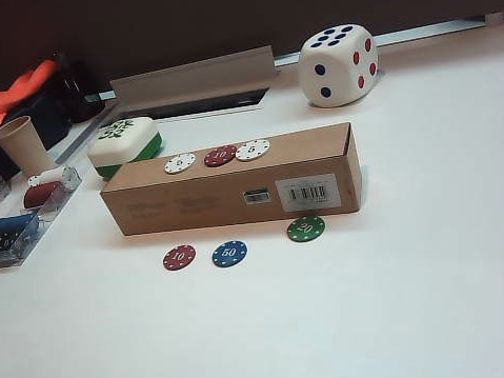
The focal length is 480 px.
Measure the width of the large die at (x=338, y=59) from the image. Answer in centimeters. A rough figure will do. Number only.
10
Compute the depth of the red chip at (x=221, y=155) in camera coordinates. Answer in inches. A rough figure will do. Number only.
21
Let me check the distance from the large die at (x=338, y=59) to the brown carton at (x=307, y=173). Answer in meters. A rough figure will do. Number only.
0.23
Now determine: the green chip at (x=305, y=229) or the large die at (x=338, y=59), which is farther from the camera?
large die
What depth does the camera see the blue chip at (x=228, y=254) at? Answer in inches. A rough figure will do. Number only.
20
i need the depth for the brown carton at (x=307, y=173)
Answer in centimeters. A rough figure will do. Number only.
47
